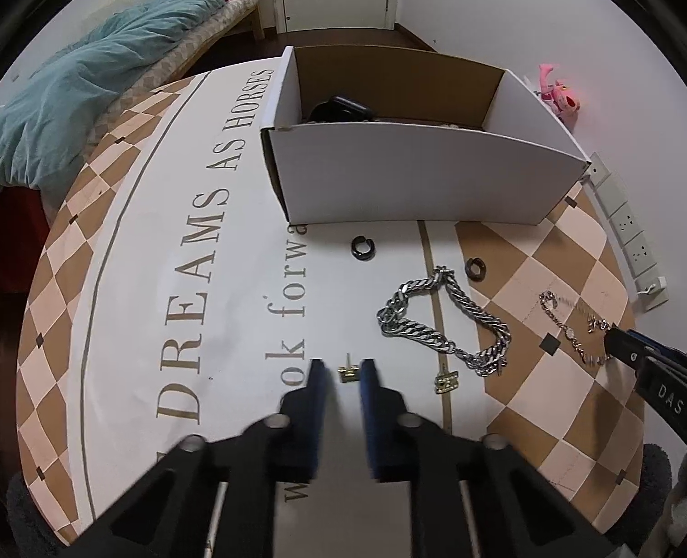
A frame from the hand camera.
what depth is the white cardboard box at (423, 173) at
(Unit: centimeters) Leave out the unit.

12.8

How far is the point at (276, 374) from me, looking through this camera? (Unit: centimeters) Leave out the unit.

12.7

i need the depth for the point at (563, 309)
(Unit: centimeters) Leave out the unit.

14.3

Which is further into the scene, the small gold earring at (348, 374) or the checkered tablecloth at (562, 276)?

checkered tablecloth

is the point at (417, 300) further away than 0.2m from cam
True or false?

false

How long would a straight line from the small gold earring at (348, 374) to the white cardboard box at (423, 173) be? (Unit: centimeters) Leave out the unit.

10.4

